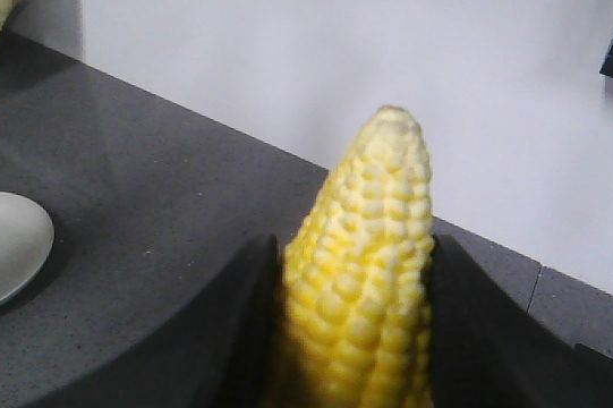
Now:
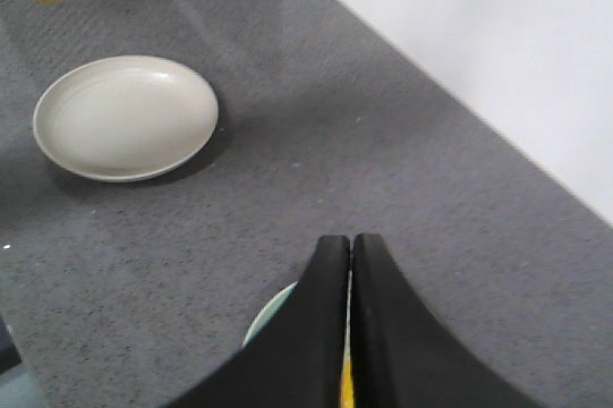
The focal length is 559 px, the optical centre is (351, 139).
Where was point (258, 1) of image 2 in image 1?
[71, 113]
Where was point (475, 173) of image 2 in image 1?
hidden
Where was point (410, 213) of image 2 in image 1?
hidden
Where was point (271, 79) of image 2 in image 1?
[102, 181]
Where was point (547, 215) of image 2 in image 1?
hidden
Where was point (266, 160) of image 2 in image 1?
[116, 256]
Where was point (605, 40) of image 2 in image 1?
[383, 69]
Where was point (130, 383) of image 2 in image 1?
out of view
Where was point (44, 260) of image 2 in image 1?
out of view
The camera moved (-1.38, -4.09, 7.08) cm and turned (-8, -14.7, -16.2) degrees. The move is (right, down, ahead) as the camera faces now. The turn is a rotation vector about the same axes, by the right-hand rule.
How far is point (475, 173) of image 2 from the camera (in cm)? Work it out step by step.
Match in image 1: hidden, so can't triangulate
Estimated depth ≈ 70.6 cm
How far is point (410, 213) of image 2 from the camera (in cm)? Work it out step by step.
Match in image 1: hidden, so can't triangulate
Estimated depth ≈ 64.2 cm
